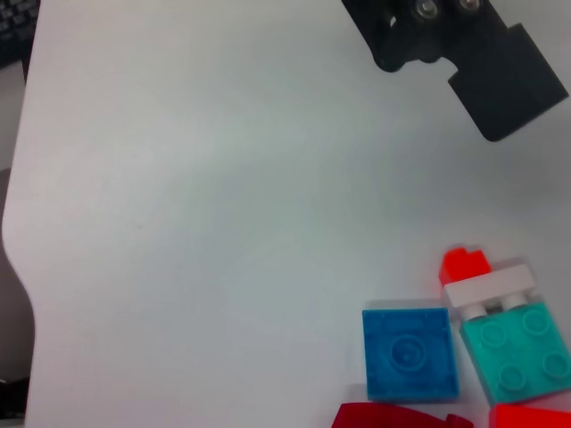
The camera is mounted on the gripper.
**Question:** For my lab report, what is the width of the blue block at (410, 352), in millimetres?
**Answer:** 31 millimetres

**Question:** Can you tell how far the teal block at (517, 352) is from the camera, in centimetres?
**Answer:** 19.4 centimetres

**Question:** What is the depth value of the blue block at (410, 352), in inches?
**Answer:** 7.8 inches

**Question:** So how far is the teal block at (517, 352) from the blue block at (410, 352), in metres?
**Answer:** 0.037 metres

